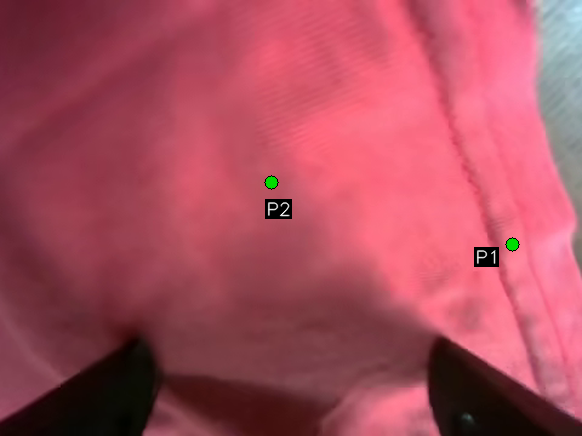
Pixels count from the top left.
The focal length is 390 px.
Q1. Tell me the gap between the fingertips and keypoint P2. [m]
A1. 0.048

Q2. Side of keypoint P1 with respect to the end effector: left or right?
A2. right

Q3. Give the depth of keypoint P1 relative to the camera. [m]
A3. 0.079

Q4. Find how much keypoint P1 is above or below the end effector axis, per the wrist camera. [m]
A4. 0.033 up

